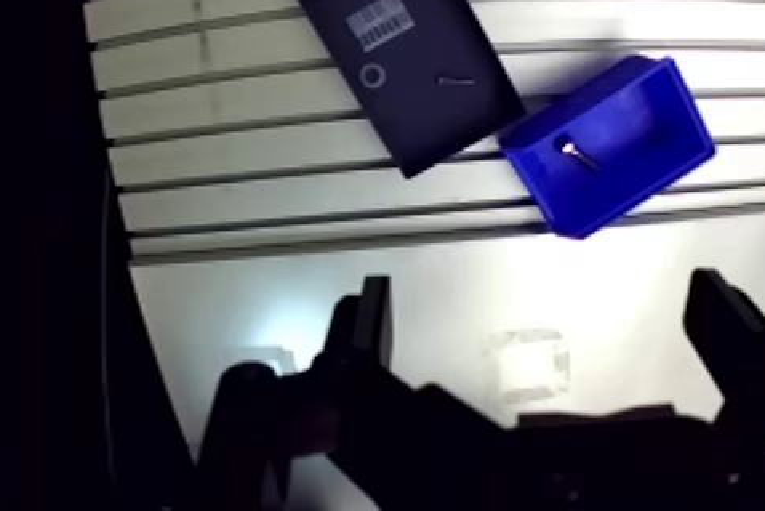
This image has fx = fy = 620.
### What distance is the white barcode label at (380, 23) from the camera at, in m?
Its depth is about 0.53 metres.

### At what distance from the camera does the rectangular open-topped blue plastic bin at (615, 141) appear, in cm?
The camera is 58 centimetres from the rectangular open-topped blue plastic bin at (615, 141).

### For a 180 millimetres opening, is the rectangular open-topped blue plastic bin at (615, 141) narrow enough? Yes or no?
Yes.

